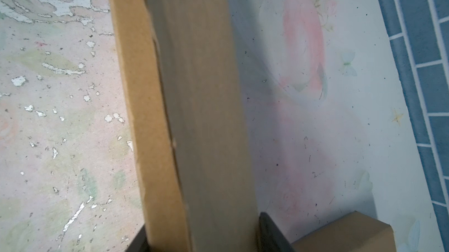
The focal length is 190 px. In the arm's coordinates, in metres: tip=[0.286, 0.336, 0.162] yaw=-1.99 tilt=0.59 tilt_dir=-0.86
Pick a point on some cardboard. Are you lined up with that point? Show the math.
Cardboard: at (350, 246)
Going straight down, the gripper lands at: (171, 165)
Error right in the image ≈ 0.237 m
Error up in the image ≈ -0.106 m
Image right, in the arm's axes = (cos(yaw), sin(yaw)) = (cos(-1.99), sin(-1.99)) = (-0.407, -0.913)
Image up, in the arm's axes = (-sin(yaw), cos(yaw)) = (0.913, -0.407)
Move = error right * image right + error up * image up = 0.237 * (-0.407, -0.913) + (-0.106) * (0.913, -0.407) = (-0.193, -0.173) m
Target = tip + move = (0.286, 0.336) + (-0.193, -0.173) = (0.093, 0.163) m
Length of the move = sqrt((-0.193)^2 + (-0.173)^2) = 0.259 m
Lined up (within 0.02 m)? 0.259 >= 0.02, so no
